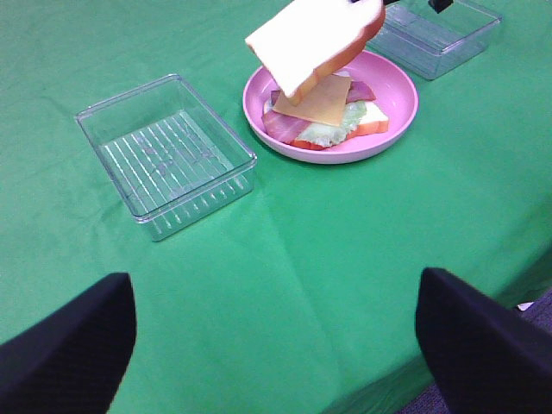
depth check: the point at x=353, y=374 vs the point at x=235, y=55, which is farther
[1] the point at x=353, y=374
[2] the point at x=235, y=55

2

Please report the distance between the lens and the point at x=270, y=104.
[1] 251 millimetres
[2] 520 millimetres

2

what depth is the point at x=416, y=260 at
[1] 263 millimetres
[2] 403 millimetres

2

